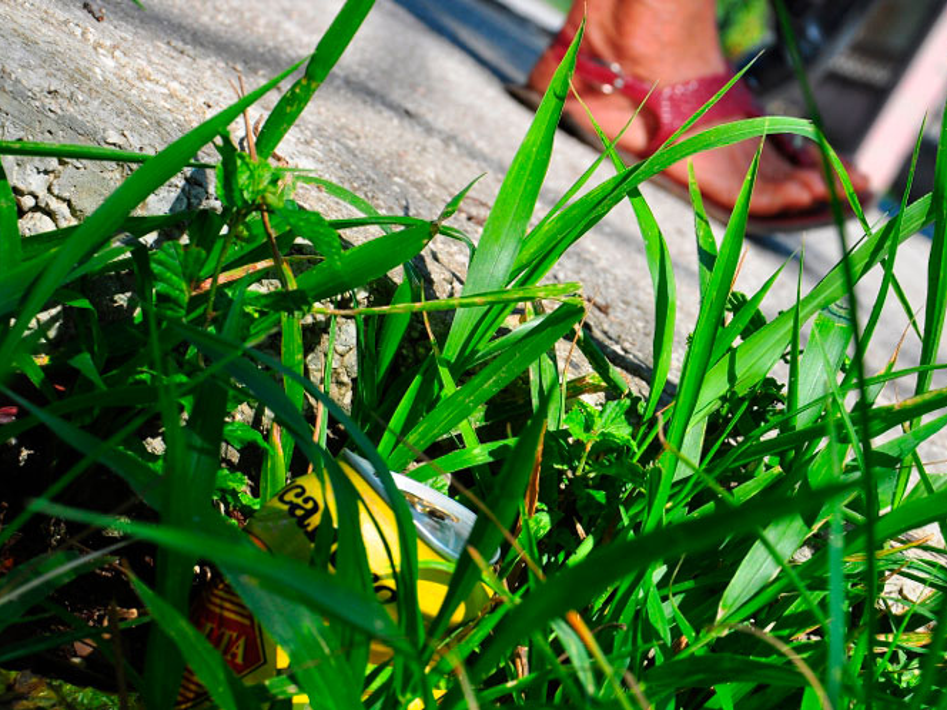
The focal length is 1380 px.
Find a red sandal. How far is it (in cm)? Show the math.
Pixel: (676, 116)
Edges: (551, 50), (830, 210)
Apparent size = sqrt((830 - 551)**2 + (210 - 50)**2) = 322 px
Physical size ~ 22.1 cm
Depth = focal length * physical size / apparent size = 1380 * 22.1 / 322 = 94.7 cm
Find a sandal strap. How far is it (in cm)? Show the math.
Pixel: (665, 96)
Edges: (551, 47), (759, 116)
Apparent size = sqrt((759 - 551)**2 + (116 - 47)**2) = 219 px
Physical size ~ 15.1 cm
Depth = focal length * physical size / apparent size = 1380 * 15.1 / 219 = 95.2 cm
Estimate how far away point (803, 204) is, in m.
0.93
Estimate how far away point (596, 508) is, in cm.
43.1
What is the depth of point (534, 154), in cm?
44.1
